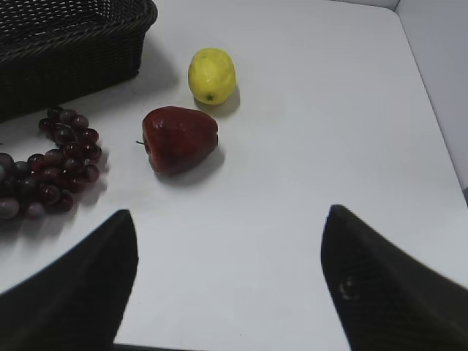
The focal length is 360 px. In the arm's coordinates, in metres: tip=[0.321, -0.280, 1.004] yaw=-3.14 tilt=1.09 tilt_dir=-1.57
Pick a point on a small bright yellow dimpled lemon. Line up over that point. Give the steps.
Small bright yellow dimpled lemon: at (213, 75)
Going straight down, the gripper lands: below the picture
Gap right in the picture: about -0.017 m
Gap up in the picture: about 0.290 m
Picture right, in the arm's axes = (cos(yaw), sin(yaw)) = (cos(-3.14), sin(-3.14)) = (-1.000, -0.002)
Picture up, in the arm's axes = (-sin(yaw), cos(yaw)) = (0.002, -1.000)
Move = gap right * picture right + gap up * picture up = -0.017 * (-1.000, -0.002) + 0.290 * (0.002, -1.000) = (0.018, -0.290) m
New position = tip + move = (0.321, -0.280) + (0.018, -0.290) = (0.339, -0.570) m
Length of the move = sqrt(0.018^2 + (-0.290)^2) = 0.291 m
Lined up already (within 0.02 m)? 0.291 >= 0.02, so no
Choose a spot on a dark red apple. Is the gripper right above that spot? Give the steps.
Dark red apple: at (179, 140)
Going straight down, the gripper lands: below the picture
Gap right in the picture: about -0.049 m
Gap up in the picture: about 0.186 m
Picture right, in the arm's axes = (cos(yaw), sin(yaw)) = (cos(-3.14), sin(-3.14)) = (-1.000, -0.002)
Picture up, in the arm's axes = (-sin(yaw), cos(yaw)) = (0.002, -1.000)
Move = gap right * picture right + gap up * picture up = -0.049 * (-1.000, -0.002) + 0.186 * (0.002, -1.000) = (0.049, -0.186) m
New position = tip + move = (0.321, -0.280) + (0.049, -0.186) = (0.370, -0.466) m
Length of the move = sqrt(0.049^2 + (-0.186)^2) = 0.192 m
Lined up (within 0.02 m)? 0.192 >= 0.02, so no
